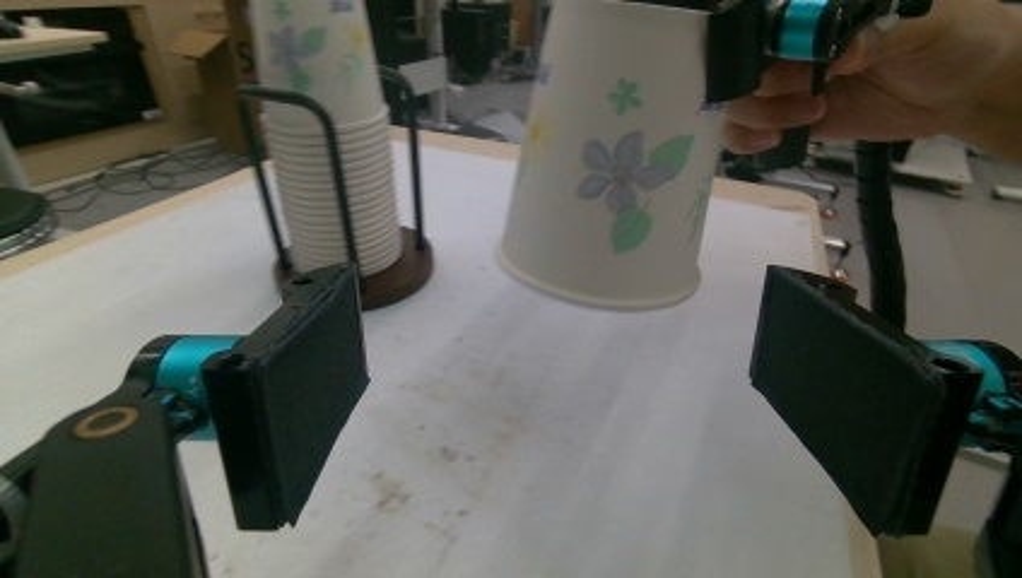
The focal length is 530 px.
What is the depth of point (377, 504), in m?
0.21
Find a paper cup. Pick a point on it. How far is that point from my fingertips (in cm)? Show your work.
Where the fingertips would meet: at (555, 323), depth ≈ 11.4 cm
Paper cup: at (623, 145), depth ≈ 14.1 cm
Forward = object depth - fingertip depth = 14.1 - 11.4 = 2.7 cm
Right of the fingertips ≈ 2.1 cm
Down from the fingertips ≈ -4.6 cm
Total distance = √(forward² + right² + down²) = √(2.7² + 2.1² + (-4.6)²) = 5.7 cm
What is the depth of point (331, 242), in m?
0.32
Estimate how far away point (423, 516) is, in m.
0.21
